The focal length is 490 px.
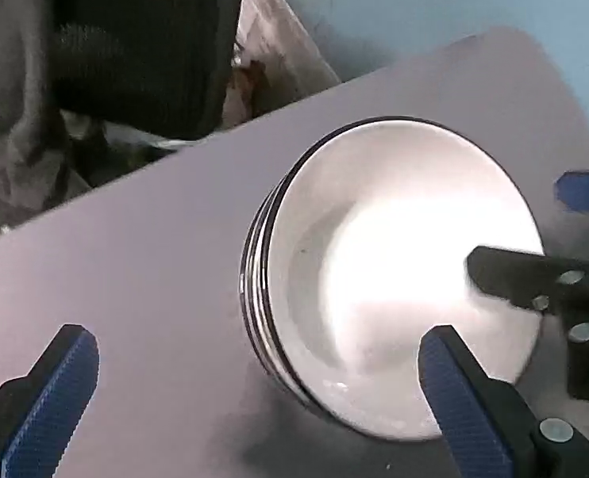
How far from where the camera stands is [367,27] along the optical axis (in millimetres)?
500

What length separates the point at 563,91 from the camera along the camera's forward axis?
0.318m

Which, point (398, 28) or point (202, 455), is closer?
point (202, 455)

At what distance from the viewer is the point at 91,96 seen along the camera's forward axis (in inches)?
13.99

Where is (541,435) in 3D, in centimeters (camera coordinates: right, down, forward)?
(4.5, 3.6, 7.5)

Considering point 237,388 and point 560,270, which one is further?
point 237,388

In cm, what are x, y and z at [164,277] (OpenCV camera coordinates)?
(-6.0, 1.8, 22.0)

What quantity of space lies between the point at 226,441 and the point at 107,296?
0.284 ft

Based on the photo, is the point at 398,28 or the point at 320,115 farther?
the point at 398,28

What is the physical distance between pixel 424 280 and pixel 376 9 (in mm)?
380

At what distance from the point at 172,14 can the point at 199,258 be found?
5.22 inches

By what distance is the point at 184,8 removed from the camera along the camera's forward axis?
22.6 centimetres

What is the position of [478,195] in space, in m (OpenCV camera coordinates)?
(0.071, -0.016, 0.179)

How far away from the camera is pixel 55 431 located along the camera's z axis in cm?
8.5

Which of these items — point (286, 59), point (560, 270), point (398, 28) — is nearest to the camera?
point (560, 270)

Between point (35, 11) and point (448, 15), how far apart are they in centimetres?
34.1

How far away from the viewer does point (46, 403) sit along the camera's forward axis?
0.271 ft

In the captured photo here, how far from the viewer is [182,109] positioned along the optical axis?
301 millimetres

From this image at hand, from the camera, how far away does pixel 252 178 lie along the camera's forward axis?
24.1 centimetres

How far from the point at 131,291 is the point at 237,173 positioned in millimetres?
78

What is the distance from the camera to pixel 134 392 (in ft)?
0.675

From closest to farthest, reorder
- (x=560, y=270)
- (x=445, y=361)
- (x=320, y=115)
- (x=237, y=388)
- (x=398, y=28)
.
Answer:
1. (x=445, y=361)
2. (x=560, y=270)
3. (x=237, y=388)
4. (x=320, y=115)
5. (x=398, y=28)

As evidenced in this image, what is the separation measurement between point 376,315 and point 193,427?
9.8 cm
